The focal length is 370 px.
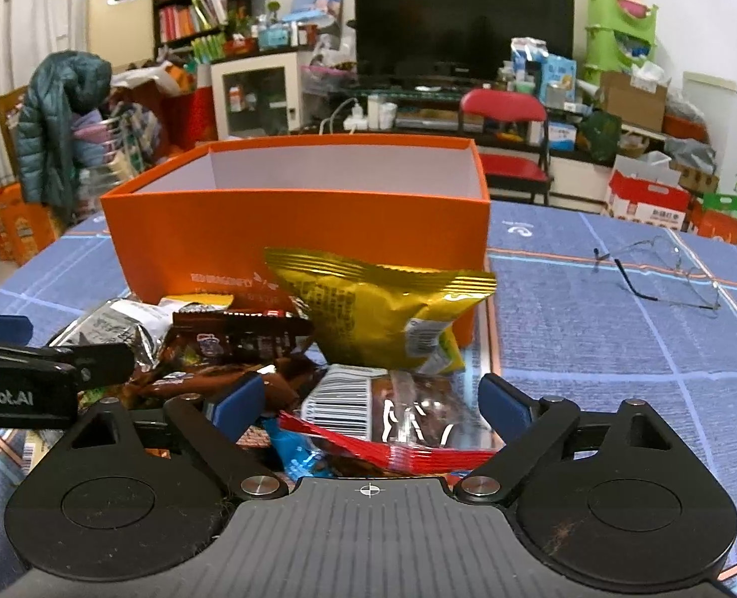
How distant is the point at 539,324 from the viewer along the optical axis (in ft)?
0.86

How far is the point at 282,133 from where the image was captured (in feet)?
5.44

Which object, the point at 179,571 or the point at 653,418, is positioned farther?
the point at 653,418

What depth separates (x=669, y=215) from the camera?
1088 millimetres

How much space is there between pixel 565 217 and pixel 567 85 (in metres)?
1.21

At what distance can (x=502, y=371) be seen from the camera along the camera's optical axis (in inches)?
8.88

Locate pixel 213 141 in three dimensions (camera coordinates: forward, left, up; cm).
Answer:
(168.0, 79.7, 80.3)

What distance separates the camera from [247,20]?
1.50 metres

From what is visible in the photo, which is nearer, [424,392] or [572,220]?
[424,392]

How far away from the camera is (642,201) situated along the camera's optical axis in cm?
109.8

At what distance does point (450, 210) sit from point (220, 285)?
0.539 feet

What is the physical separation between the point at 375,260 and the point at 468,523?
0.18 meters

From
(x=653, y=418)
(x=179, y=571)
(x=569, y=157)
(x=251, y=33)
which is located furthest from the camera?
(x=251, y=33)

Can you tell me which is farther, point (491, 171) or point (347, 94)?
point (347, 94)

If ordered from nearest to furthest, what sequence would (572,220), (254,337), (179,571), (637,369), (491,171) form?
1. (179,571)
2. (254,337)
3. (637,369)
4. (572,220)
5. (491,171)

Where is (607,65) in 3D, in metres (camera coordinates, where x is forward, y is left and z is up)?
(1.218, -1.108, 1.079)

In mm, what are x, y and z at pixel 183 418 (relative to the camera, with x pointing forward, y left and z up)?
(78, 44, -29)

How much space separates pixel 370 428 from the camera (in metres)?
0.12

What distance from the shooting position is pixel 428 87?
1.40m

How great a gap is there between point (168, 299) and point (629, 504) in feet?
0.95

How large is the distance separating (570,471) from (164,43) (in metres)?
2.59

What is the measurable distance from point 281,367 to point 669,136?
5.874 feet

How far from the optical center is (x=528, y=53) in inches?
47.92
